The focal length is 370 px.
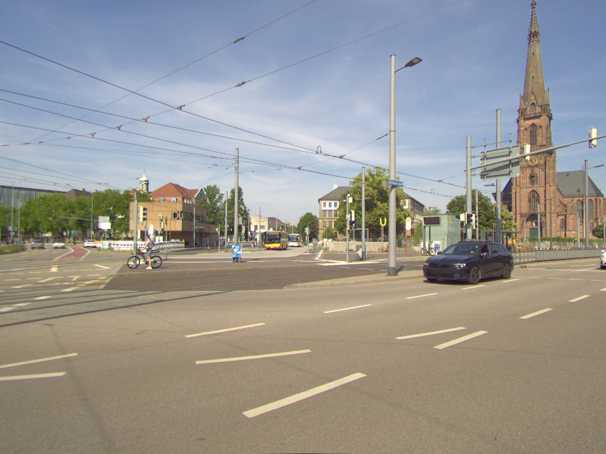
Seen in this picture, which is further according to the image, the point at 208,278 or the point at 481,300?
the point at 208,278

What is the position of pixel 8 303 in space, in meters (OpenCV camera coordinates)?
(-6.93, 1.74, 8.89)

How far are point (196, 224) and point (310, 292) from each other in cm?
5981

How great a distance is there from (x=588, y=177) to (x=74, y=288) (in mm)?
41458

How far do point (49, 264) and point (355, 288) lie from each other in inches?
720

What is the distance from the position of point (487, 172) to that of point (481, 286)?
1039 cm

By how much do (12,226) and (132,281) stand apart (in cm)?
7762

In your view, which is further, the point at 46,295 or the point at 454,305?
the point at 46,295

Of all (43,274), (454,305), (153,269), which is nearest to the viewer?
(454,305)

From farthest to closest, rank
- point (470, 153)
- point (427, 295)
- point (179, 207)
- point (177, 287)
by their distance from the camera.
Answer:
1. point (179, 207)
2. point (470, 153)
3. point (177, 287)
4. point (427, 295)

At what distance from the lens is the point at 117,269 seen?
1760 centimetres

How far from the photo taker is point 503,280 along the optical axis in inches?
511

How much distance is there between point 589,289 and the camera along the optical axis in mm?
10255

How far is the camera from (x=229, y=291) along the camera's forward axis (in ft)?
35.4

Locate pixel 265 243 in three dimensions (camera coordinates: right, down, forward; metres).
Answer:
(-5.88, 2.49, 58.63)

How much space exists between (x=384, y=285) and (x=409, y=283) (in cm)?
120

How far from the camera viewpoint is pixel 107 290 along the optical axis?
11017mm

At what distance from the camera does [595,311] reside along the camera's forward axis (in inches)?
293

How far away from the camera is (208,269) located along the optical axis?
61.4ft

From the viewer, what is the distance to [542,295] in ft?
30.5

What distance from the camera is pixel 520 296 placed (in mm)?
9213

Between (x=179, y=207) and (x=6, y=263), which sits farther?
(x=179, y=207)

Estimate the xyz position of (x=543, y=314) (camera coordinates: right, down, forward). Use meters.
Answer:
(4.59, 1.62, 7.04)
